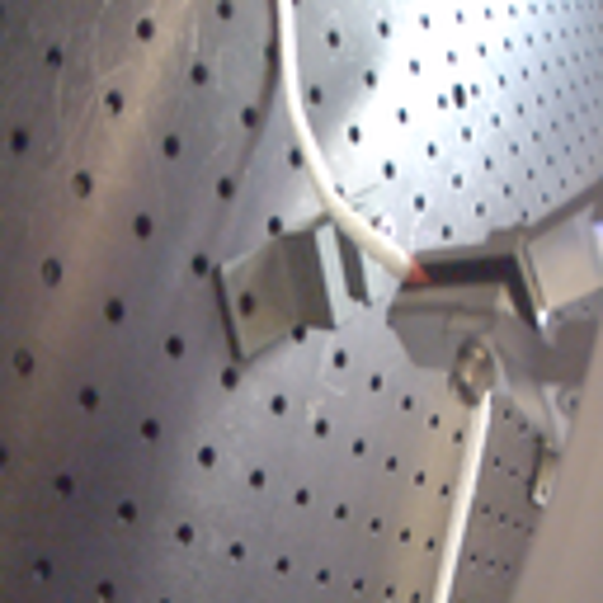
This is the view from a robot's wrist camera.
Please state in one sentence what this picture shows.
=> The picture shows a perforated metal surface with a bent grey bracket-like piece on it, alongside a metallic mechanism and white cable-like cords.
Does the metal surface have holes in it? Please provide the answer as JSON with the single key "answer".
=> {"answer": "yes"}
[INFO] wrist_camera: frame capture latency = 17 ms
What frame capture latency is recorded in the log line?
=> 17 ms
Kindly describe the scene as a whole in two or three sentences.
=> A shiny metal surface covered with a regular pattern of dark holes fills most of the view, with a bright reflection towards the top right. A bent grey piece resembling a bracket lies near the middle, and a metallic mechanism extends in from the right. One white cord curves down from the top to a reddish tip at the mechanism, and another white length runs towards the bottom edge.
Tell me how far it is between the point @ (294,280) and the point at (398,49). (in meters) Round it.
=> 0.11 m
